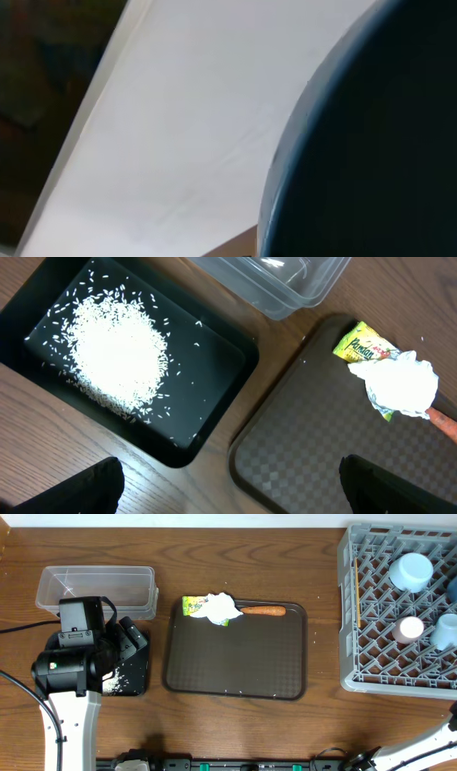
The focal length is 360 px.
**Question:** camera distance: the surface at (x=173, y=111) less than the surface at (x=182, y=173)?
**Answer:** yes

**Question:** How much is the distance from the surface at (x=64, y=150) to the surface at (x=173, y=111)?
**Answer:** The distance is about 28.8 cm.

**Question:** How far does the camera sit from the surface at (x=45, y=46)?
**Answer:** 170.5 cm.

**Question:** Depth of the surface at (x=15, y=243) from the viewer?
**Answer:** The surface at (x=15, y=243) sits about 122.8 cm away.

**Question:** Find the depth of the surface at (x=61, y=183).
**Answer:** The camera is 72.3 cm from the surface at (x=61, y=183).

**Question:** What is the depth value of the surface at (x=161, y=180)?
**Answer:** Somewhere near 64.3 cm.

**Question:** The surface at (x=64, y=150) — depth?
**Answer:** Somewhere near 68.1 cm.

